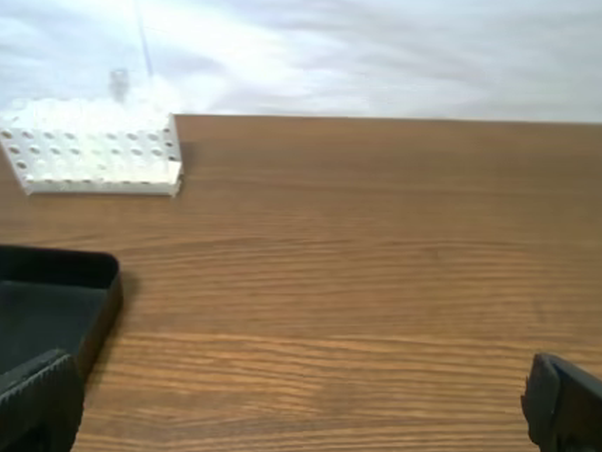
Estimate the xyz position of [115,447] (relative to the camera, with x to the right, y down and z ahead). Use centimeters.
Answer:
(-13.1, 15.6, 31.8)

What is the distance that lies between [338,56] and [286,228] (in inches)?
10.69

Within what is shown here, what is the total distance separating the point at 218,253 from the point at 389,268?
17.2 cm

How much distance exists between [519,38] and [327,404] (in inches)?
20.95

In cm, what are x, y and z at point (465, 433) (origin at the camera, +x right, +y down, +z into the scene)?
(12.0, 15.1, 33.0)

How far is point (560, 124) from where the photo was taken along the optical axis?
26.81 inches

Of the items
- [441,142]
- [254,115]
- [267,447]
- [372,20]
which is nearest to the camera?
[267,447]

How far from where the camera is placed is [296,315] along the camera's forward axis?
16.12 inches

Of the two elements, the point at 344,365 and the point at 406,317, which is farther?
the point at 406,317

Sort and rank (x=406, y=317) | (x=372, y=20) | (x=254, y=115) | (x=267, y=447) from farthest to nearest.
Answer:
(x=254, y=115) > (x=372, y=20) > (x=406, y=317) > (x=267, y=447)

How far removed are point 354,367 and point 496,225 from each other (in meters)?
0.248

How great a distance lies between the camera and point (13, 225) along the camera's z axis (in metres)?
0.493

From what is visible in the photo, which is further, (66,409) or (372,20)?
(372,20)

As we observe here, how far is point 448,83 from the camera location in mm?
645

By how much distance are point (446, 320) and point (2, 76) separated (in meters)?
0.670

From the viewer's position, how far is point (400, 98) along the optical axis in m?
0.662

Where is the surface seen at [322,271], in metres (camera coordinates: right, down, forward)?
(0.021, 0.045, 0.449)

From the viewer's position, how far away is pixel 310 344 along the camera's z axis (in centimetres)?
38.5

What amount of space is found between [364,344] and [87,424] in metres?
0.221

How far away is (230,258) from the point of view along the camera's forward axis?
18.10 inches

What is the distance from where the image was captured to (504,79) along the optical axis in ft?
2.099

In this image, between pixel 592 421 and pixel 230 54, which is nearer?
pixel 592 421

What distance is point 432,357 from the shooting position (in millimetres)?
378
